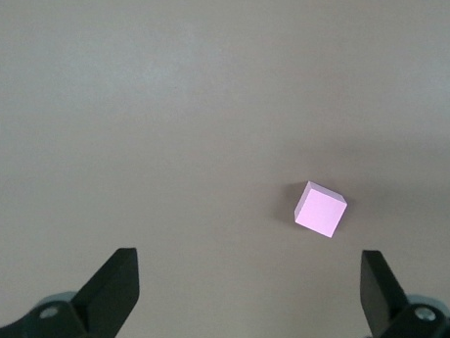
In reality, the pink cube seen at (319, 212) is three inches wide.
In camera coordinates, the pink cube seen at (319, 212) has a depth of twenty-four inches.
